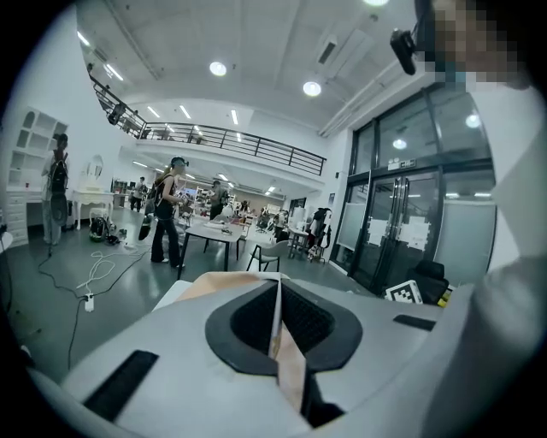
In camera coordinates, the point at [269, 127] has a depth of 4242 millimeters.
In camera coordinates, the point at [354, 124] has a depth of 3162 millimeters.
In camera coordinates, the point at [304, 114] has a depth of 4118 millimeters.
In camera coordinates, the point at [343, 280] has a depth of 2588 millimeters.
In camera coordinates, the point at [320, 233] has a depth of 3488 millimeters.
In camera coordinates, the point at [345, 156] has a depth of 3534 millimeters.
